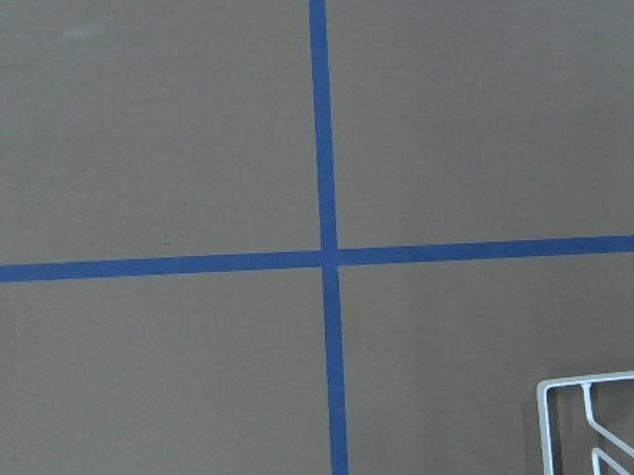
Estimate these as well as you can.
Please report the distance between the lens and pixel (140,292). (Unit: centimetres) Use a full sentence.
The scene depth at pixel (140,292) is 40.6 cm.
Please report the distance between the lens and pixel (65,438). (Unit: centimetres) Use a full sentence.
The scene depth at pixel (65,438) is 40.3 cm.
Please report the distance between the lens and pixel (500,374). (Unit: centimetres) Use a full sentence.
The scene depth at pixel (500,374) is 39.3 cm.
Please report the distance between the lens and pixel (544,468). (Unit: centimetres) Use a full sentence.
The scene depth at pixel (544,468) is 38.5 cm.
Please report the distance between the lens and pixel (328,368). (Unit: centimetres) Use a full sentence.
The scene depth at pixel (328,368) is 39.8 cm.
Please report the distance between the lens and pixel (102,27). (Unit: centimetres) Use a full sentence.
The scene depth at pixel (102,27) is 41.5 cm.
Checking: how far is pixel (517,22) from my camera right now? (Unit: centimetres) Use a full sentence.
In this image, the depth of pixel (517,22) is roughly 40.3 cm.
